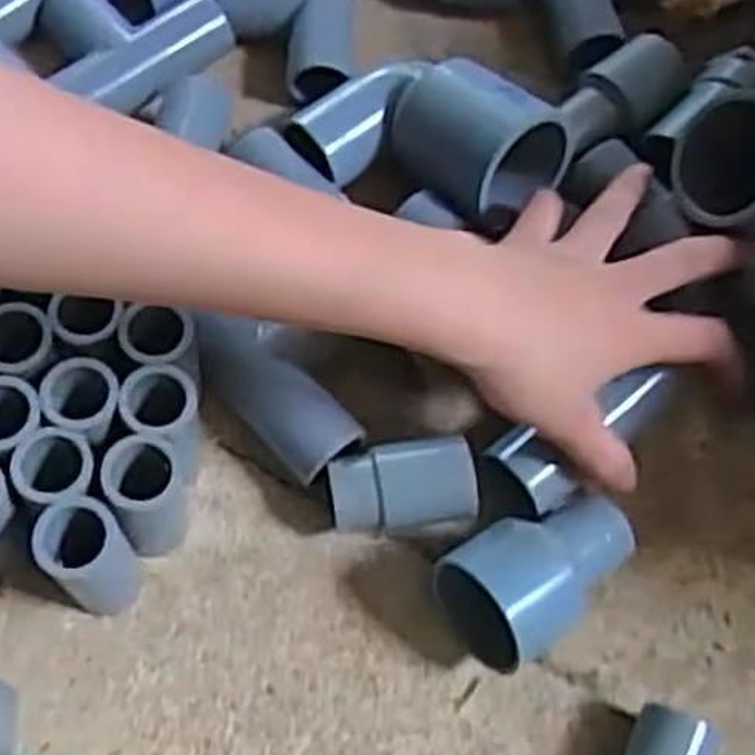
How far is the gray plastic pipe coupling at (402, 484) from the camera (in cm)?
42.4
